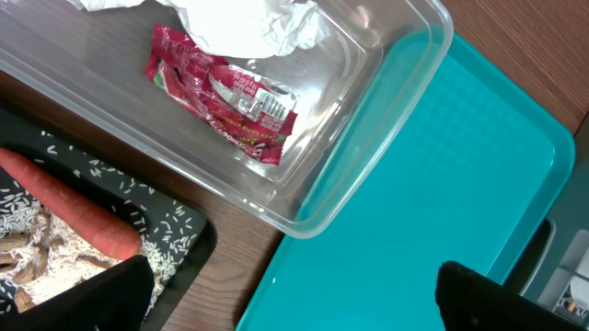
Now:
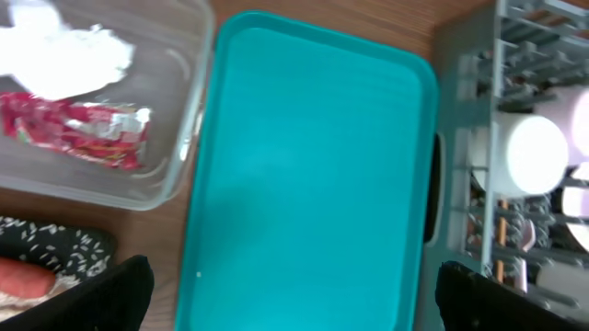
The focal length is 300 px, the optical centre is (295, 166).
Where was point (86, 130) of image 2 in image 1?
[226, 96]
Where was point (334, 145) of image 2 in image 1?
[448, 195]
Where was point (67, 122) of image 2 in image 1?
[209, 81]
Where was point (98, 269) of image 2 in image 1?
[181, 245]
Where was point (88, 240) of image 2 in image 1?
[181, 212]
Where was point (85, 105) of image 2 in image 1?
[234, 68]
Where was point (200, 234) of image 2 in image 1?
[290, 242]
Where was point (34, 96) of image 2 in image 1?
[186, 39]
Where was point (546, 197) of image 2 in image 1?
out of view
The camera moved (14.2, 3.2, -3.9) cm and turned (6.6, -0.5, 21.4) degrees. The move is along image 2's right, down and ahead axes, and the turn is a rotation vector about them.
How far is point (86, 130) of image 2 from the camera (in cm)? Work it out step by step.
Same point in image 1: (226, 96)
Lens distortion: small
With the camera's turn undone = (226, 96) rotated by (-6.6, 0.5, -21.4) degrees = (216, 160)
Disparity in x = 216 − 86 = 130 px
Pixels from centre = 216 − 295 = -79 px
Depth = (focal length × move right − pixels from centre × move ahead) / disparity = (300 × 14.2 − (-79) × (-3.9)) / 130 = (4260 − 308.1) / 130 = 3951.9 / 130 = 30.4 cm
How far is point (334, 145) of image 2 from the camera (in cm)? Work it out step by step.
Same point in image 1: (448, 195)
Lens distortion: small
With the camera's turn undone = (448, 195) rotated by (-6.6, 0.5, -21.4) degrees = (459, 170)
Disparity in x = 459 − 334 = 125 px
Pixels from centre = 459 − 295 = 164 px
Depth = (focal length × move right − pixels from centre × move ahead) / disparity = (300 × 14.2 − 164 × (-3.9)) / 125 = (4260 − (-639.6)) / 125 = 4899.6 / 125 = 39.2 cm
